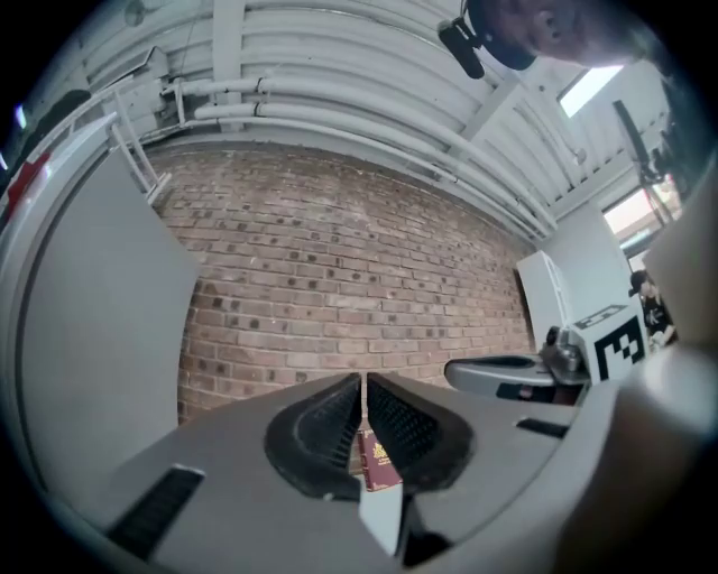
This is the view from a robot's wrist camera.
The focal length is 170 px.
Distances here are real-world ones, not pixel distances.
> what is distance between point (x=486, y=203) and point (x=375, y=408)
roughly 204.1 cm
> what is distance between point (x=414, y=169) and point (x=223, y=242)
roughly 146.4 cm
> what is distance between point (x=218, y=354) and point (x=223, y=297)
roughly 21.3 cm
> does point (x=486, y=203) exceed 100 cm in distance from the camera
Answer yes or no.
yes
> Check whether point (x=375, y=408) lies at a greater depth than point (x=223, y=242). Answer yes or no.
no
